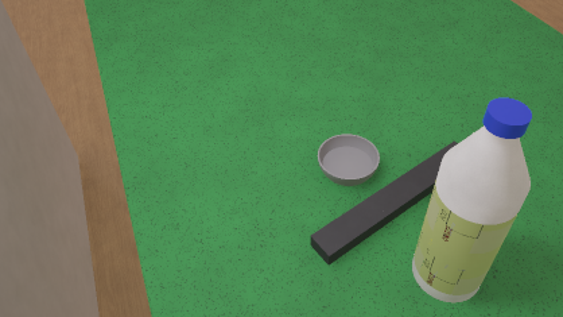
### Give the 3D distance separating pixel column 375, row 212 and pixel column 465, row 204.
0.163 m

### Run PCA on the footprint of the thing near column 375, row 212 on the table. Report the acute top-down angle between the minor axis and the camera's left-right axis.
57°

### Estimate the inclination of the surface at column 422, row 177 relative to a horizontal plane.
0°

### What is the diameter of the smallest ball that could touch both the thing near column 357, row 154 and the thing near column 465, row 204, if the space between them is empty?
0.097 m

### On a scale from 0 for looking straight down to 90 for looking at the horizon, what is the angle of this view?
43°

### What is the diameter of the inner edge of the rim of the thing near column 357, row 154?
0.071 m

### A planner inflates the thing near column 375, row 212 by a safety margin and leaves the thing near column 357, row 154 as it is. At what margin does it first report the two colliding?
0.022 m

